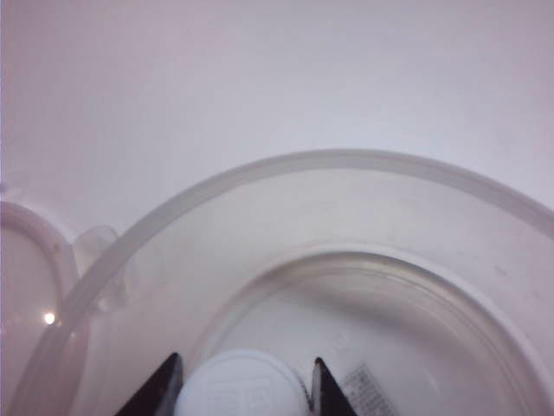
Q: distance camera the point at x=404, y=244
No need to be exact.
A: Roughly 16 cm.
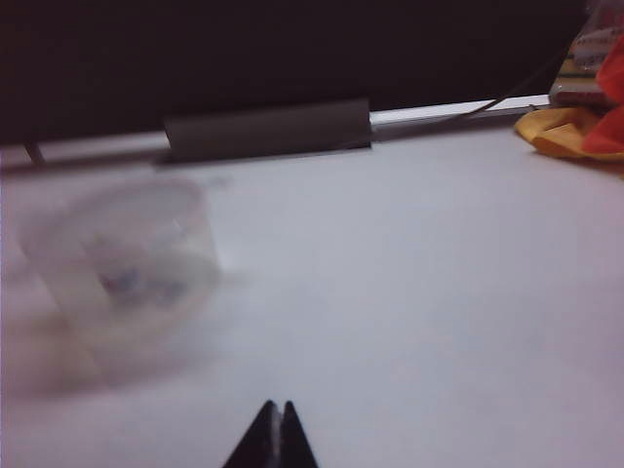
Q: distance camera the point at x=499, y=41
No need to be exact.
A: Roughly 70 cm.
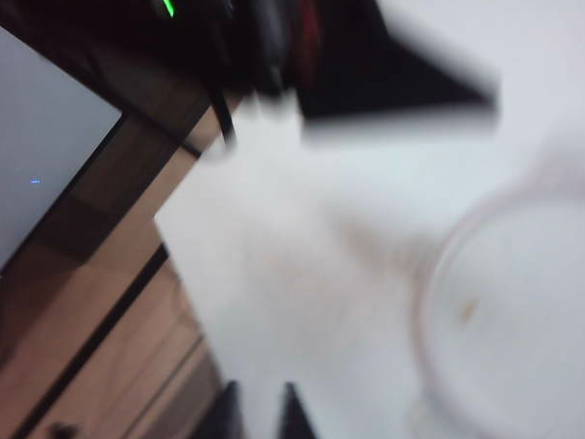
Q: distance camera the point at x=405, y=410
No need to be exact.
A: Roughly 27 cm.
